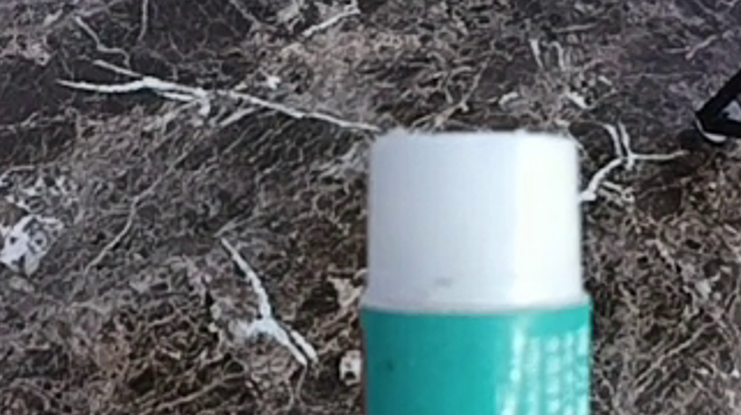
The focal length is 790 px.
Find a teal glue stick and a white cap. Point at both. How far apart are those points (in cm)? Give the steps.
Teal glue stick: at (474, 319), depth ≈ 7.1 cm
White cap: at (474, 213), depth ≈ 7.3 cm
Gap across the image ≈ 1.0 cm
Depth gap = 7.3 - 7.1 = 0.2 cm
Straight-line distance = sqrt(gap across the image^2 + depth gap^2) = sqrt(1.0^2 + 0.2^2) = 1.0 cm
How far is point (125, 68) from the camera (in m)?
0.390
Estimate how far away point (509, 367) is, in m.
0.071
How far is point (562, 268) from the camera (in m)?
0.076
